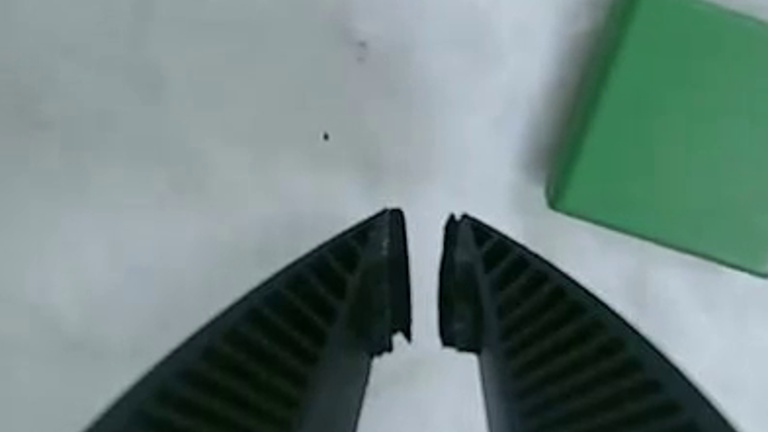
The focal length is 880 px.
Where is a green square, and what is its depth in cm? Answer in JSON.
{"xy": [706, 120], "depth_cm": 12.8}
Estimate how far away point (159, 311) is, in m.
0.143
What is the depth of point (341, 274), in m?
0.112
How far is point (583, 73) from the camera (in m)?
0.133
